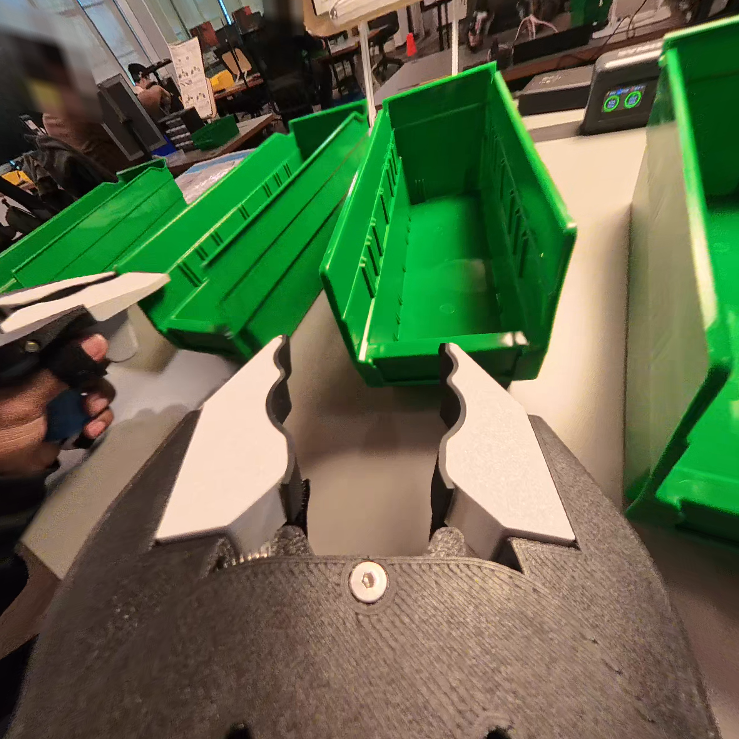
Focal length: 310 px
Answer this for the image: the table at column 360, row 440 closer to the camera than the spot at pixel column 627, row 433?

no

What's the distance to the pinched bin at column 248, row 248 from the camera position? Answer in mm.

It's roughly 227 mm from the lens.

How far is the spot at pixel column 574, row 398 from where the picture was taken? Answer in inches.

I'd estimate 7.1 in.

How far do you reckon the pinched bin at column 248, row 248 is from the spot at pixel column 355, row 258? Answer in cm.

Somewhere around 9.4 cm.

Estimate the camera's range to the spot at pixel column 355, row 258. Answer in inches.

Its depth is about 7.3 in.

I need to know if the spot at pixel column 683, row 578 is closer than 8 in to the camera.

yes

